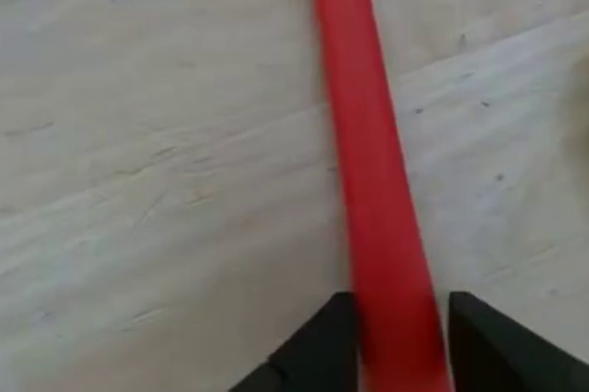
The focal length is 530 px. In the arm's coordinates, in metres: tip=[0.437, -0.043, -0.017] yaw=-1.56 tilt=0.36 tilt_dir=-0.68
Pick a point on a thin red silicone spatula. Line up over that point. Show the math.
Thin red silicone spatula: pixel (374, 198)
Going straight down, the gripper lands at: (397, 310)
Gap right in the picture ≈ -0.009 m
Gap up in the picture ≈ 0.023 m
Picture right, in the arm's axes = (cos(yaw), sin(yaw)) = (cos(-1.56), sin(-1.56)) = (0.011, -1.000)
Picture up, in the arm's axes = (-sin(yaw), cos(yaw)) = (1.000, 0.011)
Move = gap right · picture right + gap up · picture up = -0.009 · (0.011, -1.000) + 0.023 · (1.000, 0.011) = (0.023, 0.009) m
Goal = tip + move = (0.437, -0.043) + (0.023, 0.009) = (0.460, -0.034) m
Length of the move = √(0.023² + 0.009²) = 0.025 m
Already lined up (within 0.02 m)? 0.025 ≥ 0.02, so no
